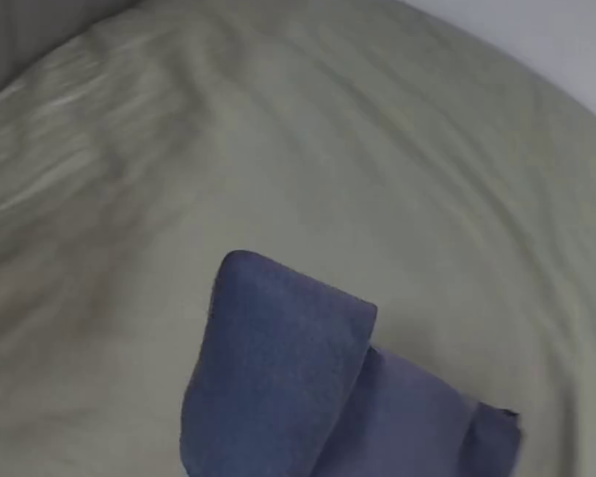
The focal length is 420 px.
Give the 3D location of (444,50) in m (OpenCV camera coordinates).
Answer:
(0.269, -0.350, 0.700)

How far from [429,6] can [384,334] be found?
0.85 meters

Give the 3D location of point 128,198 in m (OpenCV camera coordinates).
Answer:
(-0.124, -0.033, 0.293)

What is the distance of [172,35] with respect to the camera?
0.48 metres

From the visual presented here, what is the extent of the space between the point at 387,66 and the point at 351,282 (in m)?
0.39

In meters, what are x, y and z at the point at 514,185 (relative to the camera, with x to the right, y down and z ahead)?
(0.257, -0.072, 0.460)

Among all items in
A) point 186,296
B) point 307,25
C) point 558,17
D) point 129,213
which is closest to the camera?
point 186,296

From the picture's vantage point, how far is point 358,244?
322 millimetres

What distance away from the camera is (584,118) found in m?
0.79

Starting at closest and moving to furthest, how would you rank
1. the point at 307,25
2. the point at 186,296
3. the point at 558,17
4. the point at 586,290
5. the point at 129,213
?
the point at 186,296
the point at 129,213
the point at 586,290
the point at 307,25
the point at 558,17

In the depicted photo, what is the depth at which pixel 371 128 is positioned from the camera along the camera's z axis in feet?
1.43

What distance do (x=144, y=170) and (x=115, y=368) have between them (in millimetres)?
164

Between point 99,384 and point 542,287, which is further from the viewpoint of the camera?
point 542,287

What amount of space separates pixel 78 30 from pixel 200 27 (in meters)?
0.16

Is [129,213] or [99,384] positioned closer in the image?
[99,384]

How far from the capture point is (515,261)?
0.37 meters

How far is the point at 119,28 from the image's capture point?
0.47 meters

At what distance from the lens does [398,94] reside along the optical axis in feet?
1.68

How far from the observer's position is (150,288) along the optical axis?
0.25 meters

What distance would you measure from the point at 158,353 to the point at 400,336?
0.533 ft

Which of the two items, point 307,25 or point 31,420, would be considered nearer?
point 31,420

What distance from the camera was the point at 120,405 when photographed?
201mm

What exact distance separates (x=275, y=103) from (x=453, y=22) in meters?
0.68
